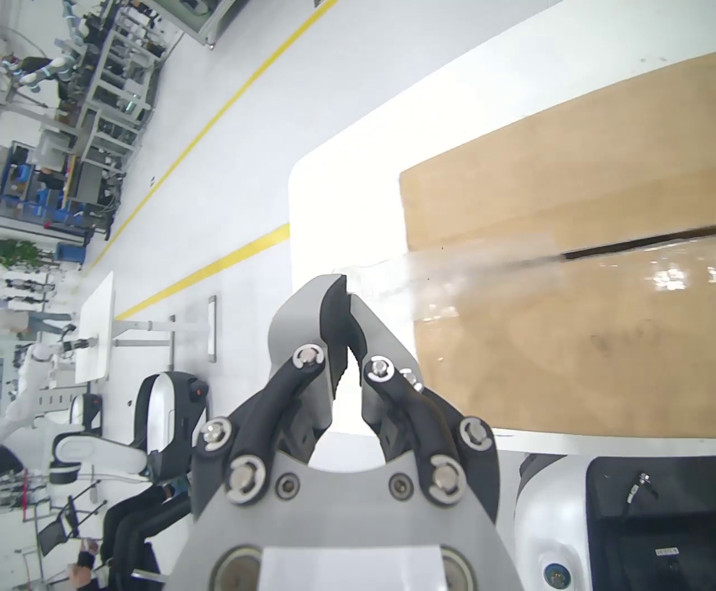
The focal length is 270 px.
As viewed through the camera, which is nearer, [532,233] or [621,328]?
[621,328]

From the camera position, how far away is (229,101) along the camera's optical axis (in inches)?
87.13

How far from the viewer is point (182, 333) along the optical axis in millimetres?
2179

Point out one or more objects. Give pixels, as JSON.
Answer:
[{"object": "clear tape strip", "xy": [475, 262]}]

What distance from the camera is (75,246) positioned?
4.759m

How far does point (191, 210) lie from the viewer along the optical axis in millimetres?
2366

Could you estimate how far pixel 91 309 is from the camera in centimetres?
169.4

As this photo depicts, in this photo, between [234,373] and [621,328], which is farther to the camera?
[234,373]

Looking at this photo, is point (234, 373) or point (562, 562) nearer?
point (562, 562)

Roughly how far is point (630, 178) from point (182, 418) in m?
2.118

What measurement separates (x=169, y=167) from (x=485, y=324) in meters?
3.626

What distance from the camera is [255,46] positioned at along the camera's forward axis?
2086 mm

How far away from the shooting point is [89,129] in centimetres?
354.9

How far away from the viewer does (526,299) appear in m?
0.198

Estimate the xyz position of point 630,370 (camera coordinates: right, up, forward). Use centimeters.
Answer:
(17.6, -4.5, 15.4)

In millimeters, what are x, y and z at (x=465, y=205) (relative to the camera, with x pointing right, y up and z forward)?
(102, 80, 230)

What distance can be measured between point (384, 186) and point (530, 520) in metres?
0.738

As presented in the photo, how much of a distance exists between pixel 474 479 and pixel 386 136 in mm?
543
